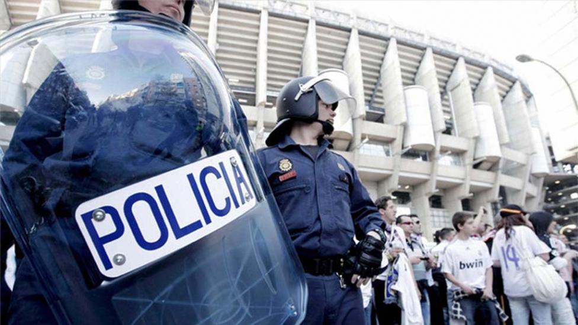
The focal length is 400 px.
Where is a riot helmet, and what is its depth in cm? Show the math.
Location: (304, 104)
Edges: (265, 141), (335, 85)
Span in the image = √((335 − 265)² + (141 − 85)²) = 90 px
Physical span ≈ 36.2 cm
Distance from the camera = focal length × physical span / span in the image = 400 × 36.2 / 90 = 160.9 cm
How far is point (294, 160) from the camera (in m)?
1.509
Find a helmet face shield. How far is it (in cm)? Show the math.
Location: (334, 95)
Edges: (315, 84), (355, 107)
Span in the image = √((355 − 315)² + (107 − 84)²) = 46 px
Physical span ≈ 18.5 cm
Distance from the camera = focal length × physical span / span in the image = 400 × 18.5 / 46 = 160.9 cm
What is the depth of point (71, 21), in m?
0.756
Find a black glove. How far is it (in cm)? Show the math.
Location: (365, 258)
Edges: (346, 279), (384, 235)
Span in the image = √((384 − 346)² + (279 − 235)²) = 58 px
Physical span ≈ 20.0 cm
Distance from the camera = focal length × physical span / span in the image = 400 × 20.0 / 58 = 137.9 cm
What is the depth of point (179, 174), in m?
0.688
